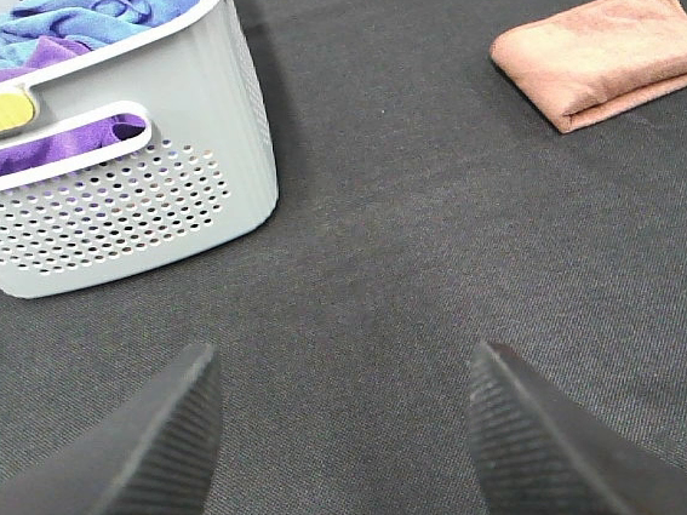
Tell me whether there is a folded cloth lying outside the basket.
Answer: Yes, a folded cloth is lying outside the basket.
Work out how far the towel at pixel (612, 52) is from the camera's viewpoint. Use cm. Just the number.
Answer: 51.6
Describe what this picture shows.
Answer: A light grey basket holding blue and purple cloths sits on a dark fabric surface, with a folded orange cloth at the upper right and two ridged gripper fingers in the foreground.
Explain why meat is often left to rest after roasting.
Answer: Resting lets the juices redistribute, so less is lost when the meat is carved.
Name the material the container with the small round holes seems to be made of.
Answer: Light grey plastic
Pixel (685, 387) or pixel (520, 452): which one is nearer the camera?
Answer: pixel (520, 452)
